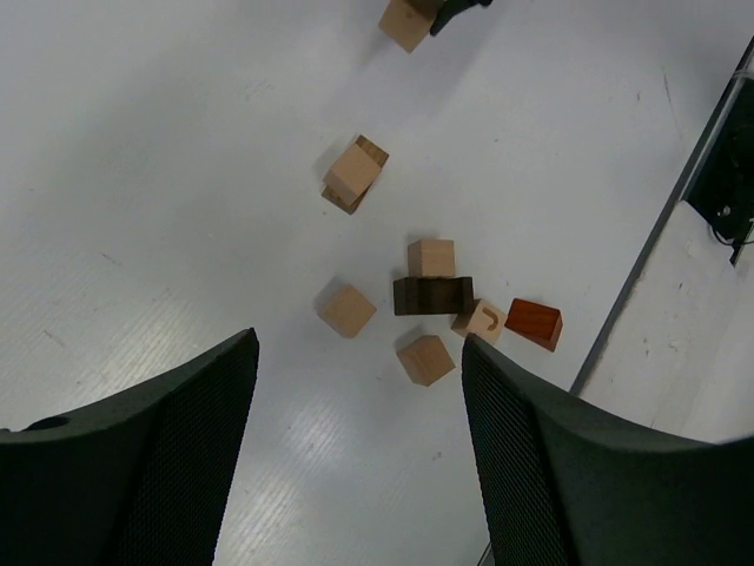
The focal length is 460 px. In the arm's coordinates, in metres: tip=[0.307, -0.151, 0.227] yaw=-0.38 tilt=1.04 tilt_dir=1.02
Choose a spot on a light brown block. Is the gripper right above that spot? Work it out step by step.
Light brown block: at (425, 360)
Spot straight below the gripper: (289, 343)
Offset right in the picture ≈ 0.104 m
Offset up in the picture ≈ -0.011 m
Picture right, in the arm's axes = (cos(yaw), sin(yaw)) = (cos(-0.38), sin(-0.38)) = (0.929, -0.371)
Picture up, in the arm's axes = (-sin(yaw), cos(yaw)) = (0.371, 0.929)
Move = offset right * picture right + offset up * picture up = 0.104 * (0.929, -0.371) + (-0.011) * (0.371, 0.929) = (0.093, -0.049) m
Target = tip + move = (0.307, -0.151) + (0.093, -0.049) = (0.400, -0.200) m
Distance to move = sqrt(0.093^2 + (-0.049)^2) = 0.105 m
Lined up (within 0.02 m)? 0.105 >= 0.02, so no
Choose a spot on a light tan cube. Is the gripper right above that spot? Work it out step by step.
Light tan cube: at (355, 171)
Spot straight below the gripper: (289, 343)
Offset right in the picture ≈ 0.039 m
Offset up in the picture ≈ 0.127 m
Picture right, in the arm's axes = (cos(yaw), sin(yaw)) = (cos(-0.38), sin(-0.38)) = (0.929, -0.371)
Picture up, in the arm's axes = (-sin(yaw), cos(yaw)) = (0.371, 0.929)
Move = offset right * picture right + offset up * picture up = 0.039 * (0.929, -0.371) + 0.127 * (0.371, 0.929) = (0.083, 0.104) m
Target = tip + move = (0.307, -0.151) + (0.083, 0.104) = (0.390, -0.047) m
Distance to move = sqrt(0.083^2 + 0.104^2) = 0.133 m
Lined up (within 0.02 m)? 0.133 >= 0.02, so no
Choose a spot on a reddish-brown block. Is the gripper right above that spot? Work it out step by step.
Reddish-brown block: at (537, 323)
Spot straight below the gripper: (289, 343)
Offset right in the picture ≈ 0.214 m
Offset up in the picture ≈ 0.021 m
Picture right, in the arm's axes = (cos(yaw), sin(yaw)) = (cos(-0.38), sin(-0.38)) = (0.929, -0.371)
Picture up, in the arm's axes = (-sin(yaw), cos(yaw)) = (0.371, 0.929)
Move = offset right * picture right + offset up * picture up = 0.214 * (0.929, -0.371) + 0.021 * (0.371, 0.929) = (0.207, -0.060) m
Target = tip + move = (0.307, -0.151) + (0.207, -0.060) = (0.514, -0.211) m
Distance to move = sqrt(0.207^2 + (-0.060)^2) = 0.216 m
Lined up (within 0.02 m)? 0.216 >= 0.02, so no
